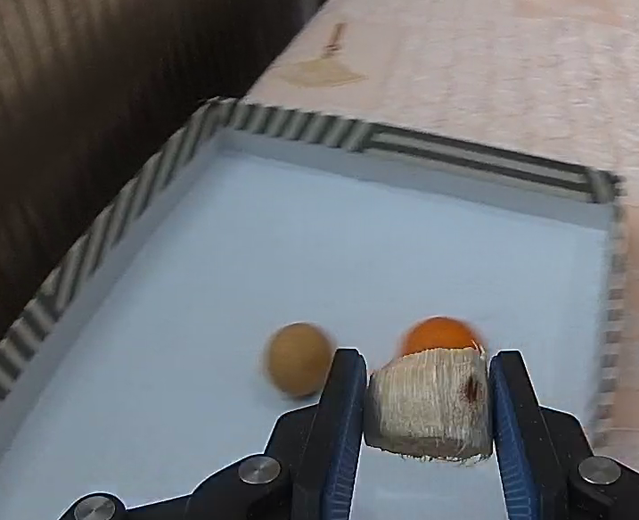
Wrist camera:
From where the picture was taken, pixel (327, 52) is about 0.403 m away.
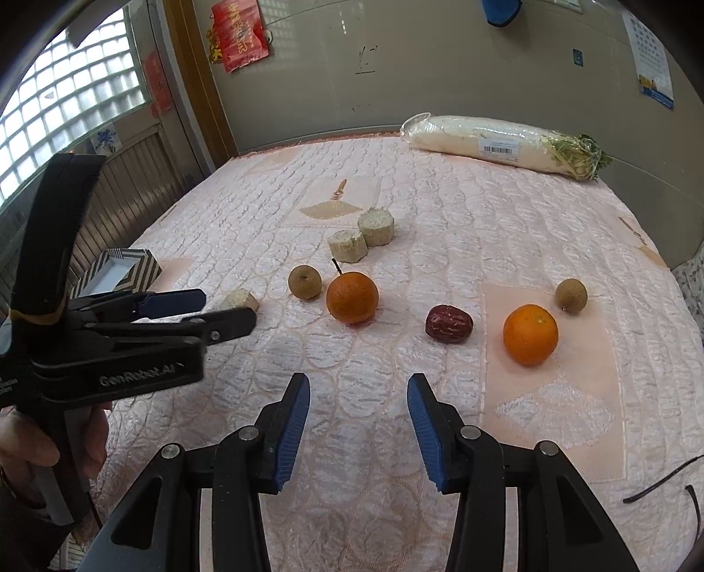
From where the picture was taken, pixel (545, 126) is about 0.431 m away.
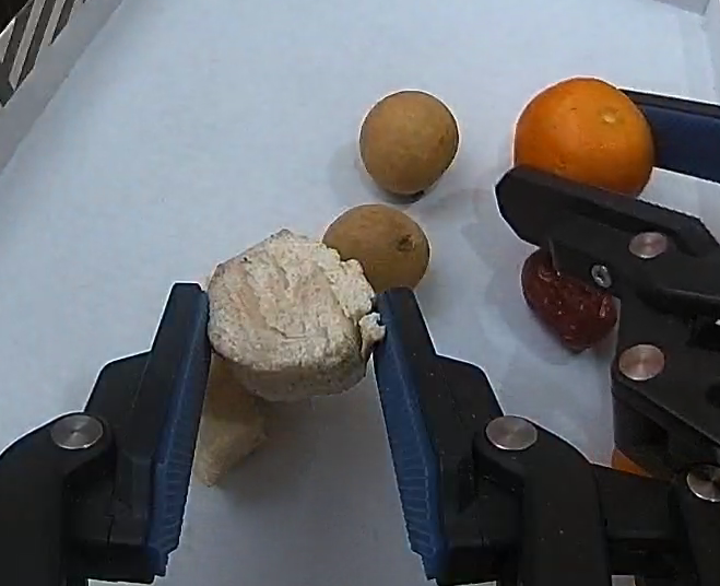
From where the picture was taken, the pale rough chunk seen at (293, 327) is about 0.114 m away.
